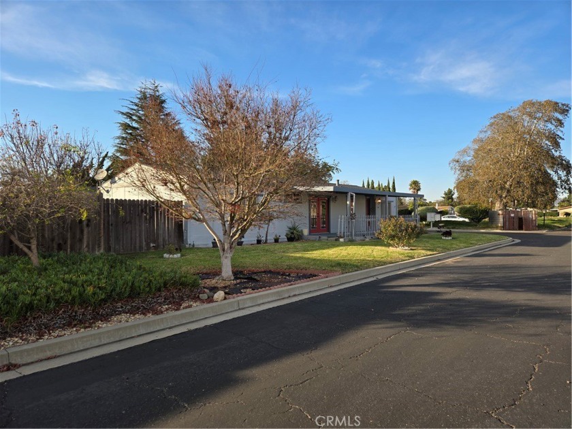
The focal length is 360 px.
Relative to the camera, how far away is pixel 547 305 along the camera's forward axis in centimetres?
632

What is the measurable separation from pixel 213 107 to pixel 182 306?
382 centimetres

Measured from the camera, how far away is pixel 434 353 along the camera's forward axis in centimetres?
414

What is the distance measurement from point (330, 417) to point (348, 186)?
24786 mm

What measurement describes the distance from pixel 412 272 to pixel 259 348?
685 centimetres

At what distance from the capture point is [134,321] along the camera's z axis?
16.7 feet

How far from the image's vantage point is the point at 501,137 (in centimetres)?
3856

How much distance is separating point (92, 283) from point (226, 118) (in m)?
3.83

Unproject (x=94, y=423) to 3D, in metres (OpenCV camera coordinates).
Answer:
(-1.51, 1.65, 2.85)

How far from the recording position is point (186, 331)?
5059 millimetres

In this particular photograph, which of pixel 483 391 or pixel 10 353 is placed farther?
pixel 10 353

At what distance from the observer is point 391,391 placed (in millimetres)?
3289

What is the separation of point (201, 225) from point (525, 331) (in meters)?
13.1

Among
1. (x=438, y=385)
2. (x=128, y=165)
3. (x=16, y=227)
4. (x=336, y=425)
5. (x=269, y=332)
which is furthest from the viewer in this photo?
(x=128, y=165)

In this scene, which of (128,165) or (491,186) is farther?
(491,186)

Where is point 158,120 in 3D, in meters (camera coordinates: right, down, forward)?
(-2.61, -1.91, 7.39)

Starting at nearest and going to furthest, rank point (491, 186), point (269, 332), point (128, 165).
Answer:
point (269, 332)
point (128, 165)
point (491, 186)

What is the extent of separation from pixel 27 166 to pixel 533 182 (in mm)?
41461

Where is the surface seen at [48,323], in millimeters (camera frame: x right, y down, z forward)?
(-3098, 1423, 4715)

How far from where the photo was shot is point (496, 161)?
123 feet

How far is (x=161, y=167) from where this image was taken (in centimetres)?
749

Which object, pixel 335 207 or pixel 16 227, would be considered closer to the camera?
pixel 16 227

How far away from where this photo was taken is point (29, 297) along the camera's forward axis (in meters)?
4.75
